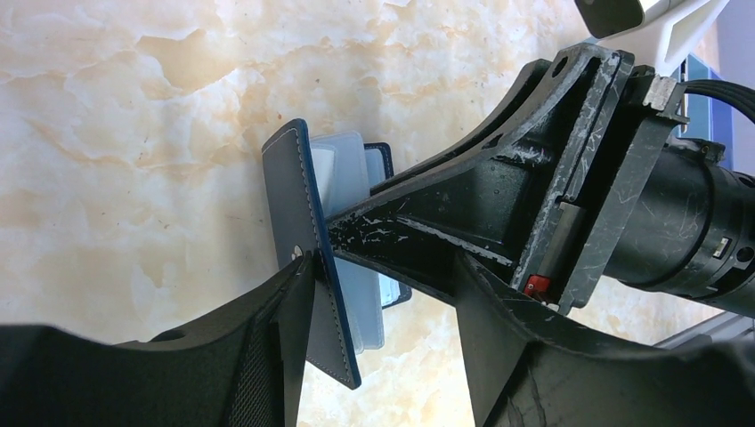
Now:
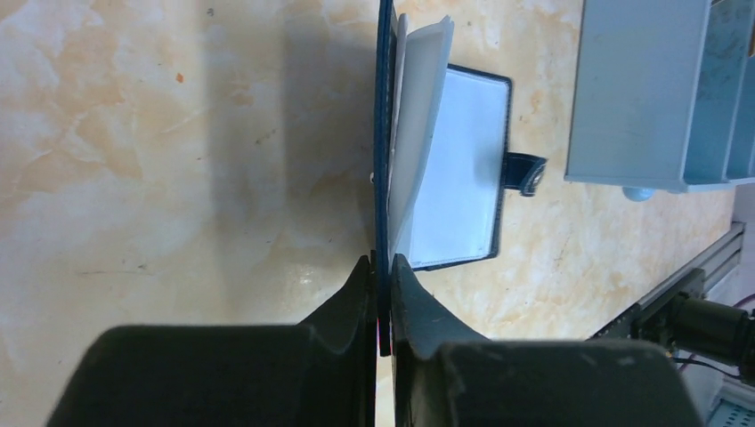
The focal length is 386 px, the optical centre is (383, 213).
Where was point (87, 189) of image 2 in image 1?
[241, 168]
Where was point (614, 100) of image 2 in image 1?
hidden
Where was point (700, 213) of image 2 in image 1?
hidden
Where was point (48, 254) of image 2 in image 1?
[216, 201]
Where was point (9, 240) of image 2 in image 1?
[200, 189]
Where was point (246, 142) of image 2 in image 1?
hidden
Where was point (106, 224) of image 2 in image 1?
[247, 190]
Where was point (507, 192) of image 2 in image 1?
hidden
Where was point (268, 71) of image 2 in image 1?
[345, 116]
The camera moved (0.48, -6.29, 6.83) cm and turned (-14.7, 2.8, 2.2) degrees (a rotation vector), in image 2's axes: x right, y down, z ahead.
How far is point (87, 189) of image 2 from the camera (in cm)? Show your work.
Same point in image 1: (241, 168)
Lens distortion: small
With the camera's turn undone = (241, 168) rotated by (14.7, -2.8, -2.2) degrees = (205, 67)
Shift in y = 67 - 189 = -122 px
Pixels from centre = 67 - 213 = -146 px
Depth = (focal length · move down - pixels from centre · move ahead) / shift = (386 · (-6.29) - (-146) · 6.83) / (-122) = (-2427.94 - (-997.18)) / (-122) = -1430.76 / (-122) = 11.7 cm
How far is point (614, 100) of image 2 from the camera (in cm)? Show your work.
Same point in image 1: hidden, so can't triangulate
Depth ≈ 24.6 cm
